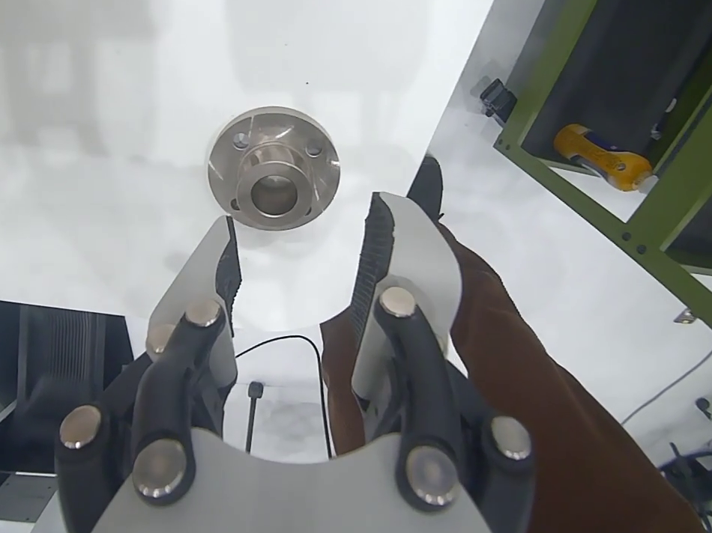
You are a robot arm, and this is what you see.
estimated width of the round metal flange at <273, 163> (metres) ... 0.055
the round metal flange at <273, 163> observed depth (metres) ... 0.134
